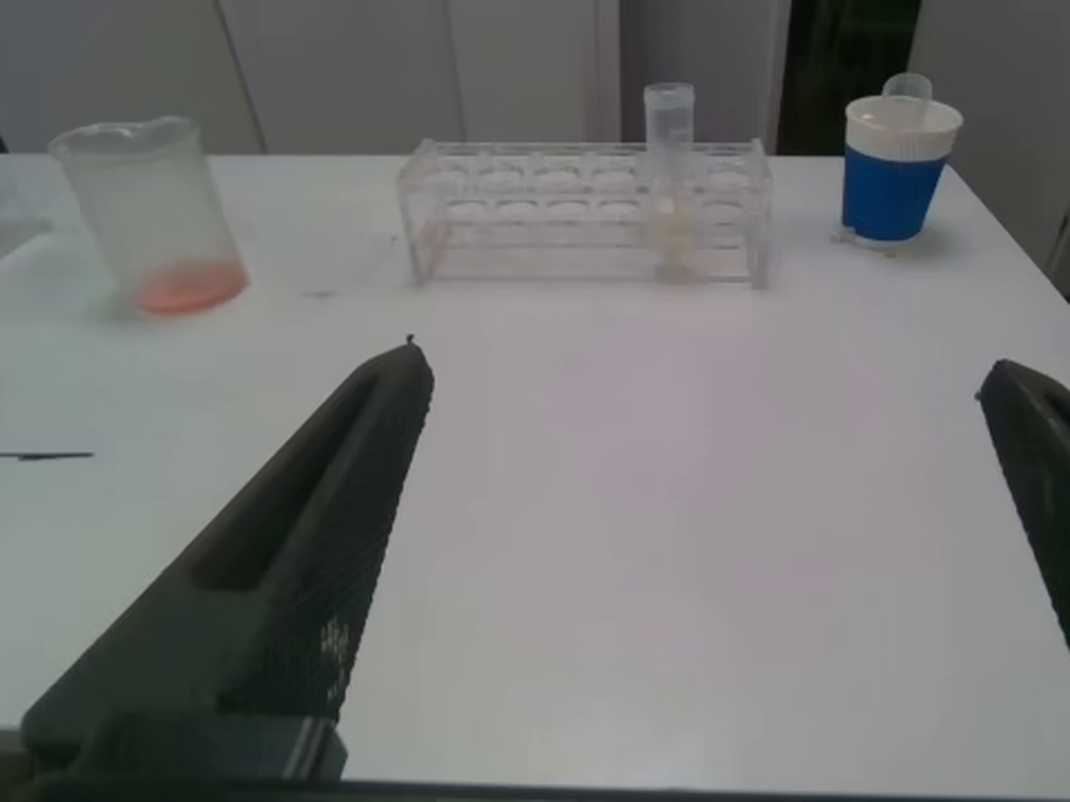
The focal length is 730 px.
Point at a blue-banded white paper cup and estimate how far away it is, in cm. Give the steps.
Position in the image: (901, 130)
Edges: (845, 142), (937, 177)
Apparent size = √((937 − 845)² + (177 − 142)²) = 98 px
Actual size ≈ 6.7 cm
Depth = focal length × actual size / apparent size = 730 × 6.7 / 98 = 49.9 cm
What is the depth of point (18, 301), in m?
0.48
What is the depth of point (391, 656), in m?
0.28
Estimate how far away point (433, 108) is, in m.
1.36
